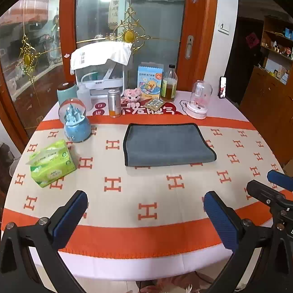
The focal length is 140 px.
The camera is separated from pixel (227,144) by 503 mm.
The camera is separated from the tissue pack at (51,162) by 313 mm.
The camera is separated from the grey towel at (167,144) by 463 mm.
